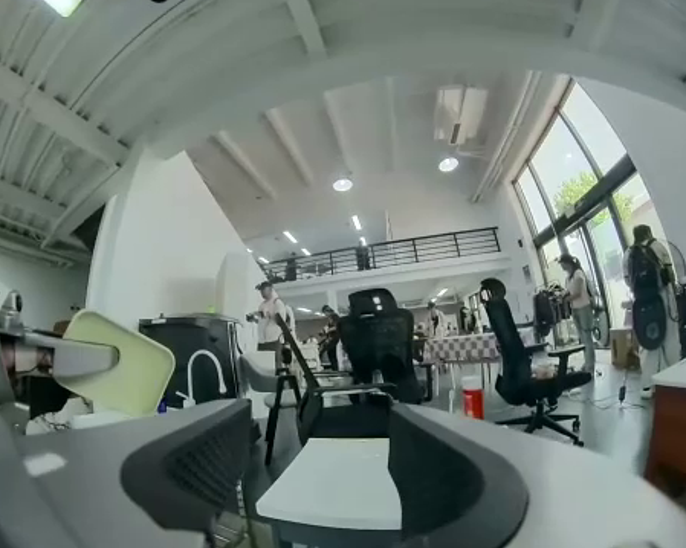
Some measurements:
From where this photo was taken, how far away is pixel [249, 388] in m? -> 1.50 metres
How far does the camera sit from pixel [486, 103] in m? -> 3.86 metres
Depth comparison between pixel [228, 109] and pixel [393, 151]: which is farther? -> pixel [393, 151]
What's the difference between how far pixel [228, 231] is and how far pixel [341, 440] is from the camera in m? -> 2.86 metres
